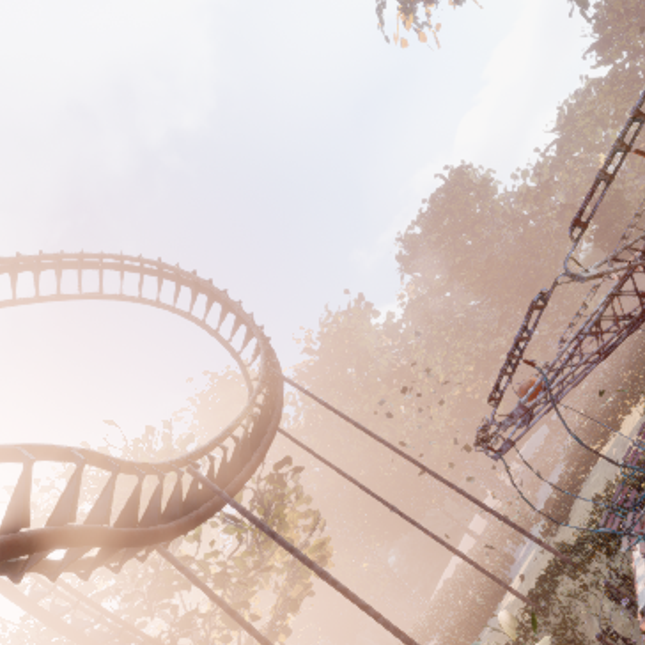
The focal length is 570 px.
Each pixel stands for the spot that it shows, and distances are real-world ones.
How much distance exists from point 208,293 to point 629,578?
1835cm

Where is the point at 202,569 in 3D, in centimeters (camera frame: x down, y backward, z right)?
(972, -2154, -469)

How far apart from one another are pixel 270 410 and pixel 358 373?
55924 millimetres

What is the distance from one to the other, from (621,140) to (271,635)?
26.1 metres

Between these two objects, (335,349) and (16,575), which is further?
(335,349)

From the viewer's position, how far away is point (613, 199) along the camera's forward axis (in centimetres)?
4834

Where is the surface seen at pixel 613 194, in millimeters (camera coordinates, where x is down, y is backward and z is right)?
(-10429, -47854, 24120)

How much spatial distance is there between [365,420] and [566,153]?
1457 inches

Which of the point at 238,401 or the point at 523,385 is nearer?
the point at 523,385

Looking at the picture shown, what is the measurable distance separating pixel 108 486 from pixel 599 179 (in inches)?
356

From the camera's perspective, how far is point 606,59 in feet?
193

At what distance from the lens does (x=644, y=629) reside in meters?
8.23

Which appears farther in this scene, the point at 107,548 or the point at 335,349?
the point at 335,349

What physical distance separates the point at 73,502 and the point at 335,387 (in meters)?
69.2

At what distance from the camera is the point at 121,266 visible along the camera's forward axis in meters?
24.9

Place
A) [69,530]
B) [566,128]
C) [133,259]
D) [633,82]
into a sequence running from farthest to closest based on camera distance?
[566,128]
[633,82]
[133,259]
[69,530]

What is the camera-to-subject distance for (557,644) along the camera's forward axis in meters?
14.1

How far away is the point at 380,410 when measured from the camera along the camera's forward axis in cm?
6576

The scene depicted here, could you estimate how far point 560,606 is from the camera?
49.5ft

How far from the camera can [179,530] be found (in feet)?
39.0

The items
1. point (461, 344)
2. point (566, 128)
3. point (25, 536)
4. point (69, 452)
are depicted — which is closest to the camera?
point (25, 536)

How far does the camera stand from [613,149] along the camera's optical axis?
18.5 ft

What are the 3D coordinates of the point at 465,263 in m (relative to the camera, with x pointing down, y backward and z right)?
(-6.95, -70.06, 17.38)
